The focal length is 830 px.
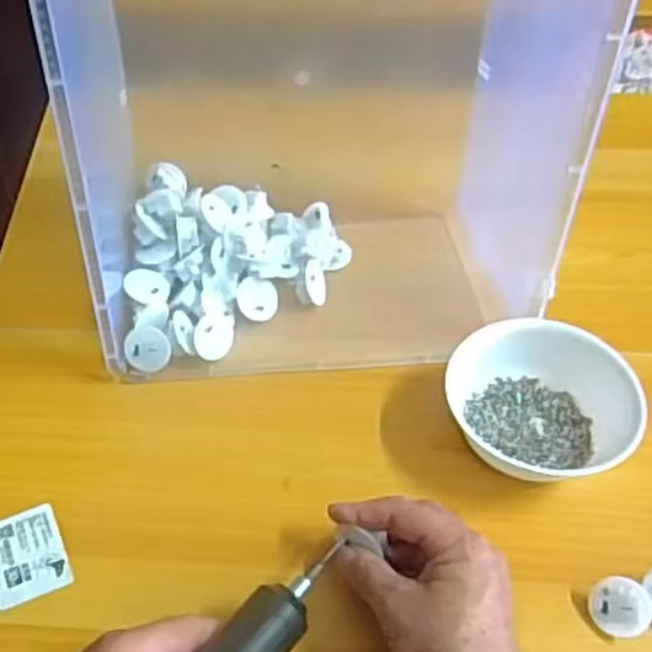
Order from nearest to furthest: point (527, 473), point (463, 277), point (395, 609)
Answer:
point (395, 609) → point (527, 473) → point (463, 277)

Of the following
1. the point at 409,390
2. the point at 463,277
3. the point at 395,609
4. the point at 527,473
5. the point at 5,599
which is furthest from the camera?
the point at 463,277

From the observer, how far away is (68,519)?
1.687 feet

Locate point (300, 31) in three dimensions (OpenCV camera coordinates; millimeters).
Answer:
(-21, -200, 586)

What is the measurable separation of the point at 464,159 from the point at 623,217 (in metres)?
0.152

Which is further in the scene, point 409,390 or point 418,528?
point 409,390

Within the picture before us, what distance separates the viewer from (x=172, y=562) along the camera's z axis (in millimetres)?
501

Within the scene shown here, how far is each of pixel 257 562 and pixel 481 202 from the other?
0.312m

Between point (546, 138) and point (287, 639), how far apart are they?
0.335 meters

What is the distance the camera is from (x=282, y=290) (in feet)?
2.043

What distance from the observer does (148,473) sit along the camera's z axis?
1.766ft

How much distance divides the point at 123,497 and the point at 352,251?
26.1cm

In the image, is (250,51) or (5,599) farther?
(250,51)

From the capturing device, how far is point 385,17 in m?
0.587

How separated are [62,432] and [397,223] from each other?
1.021 feet

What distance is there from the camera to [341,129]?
2.081 feet

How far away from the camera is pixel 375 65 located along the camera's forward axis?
1.993 feet

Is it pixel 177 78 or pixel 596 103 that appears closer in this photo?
pixel 596 103

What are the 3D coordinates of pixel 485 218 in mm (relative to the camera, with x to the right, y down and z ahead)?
(112, -76, 631)

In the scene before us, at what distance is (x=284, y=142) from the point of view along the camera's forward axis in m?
0.629

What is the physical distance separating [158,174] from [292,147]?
0.335ft

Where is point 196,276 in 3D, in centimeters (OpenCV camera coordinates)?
(-9.6, -3.5, 59.9)

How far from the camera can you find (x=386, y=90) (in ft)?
2.034
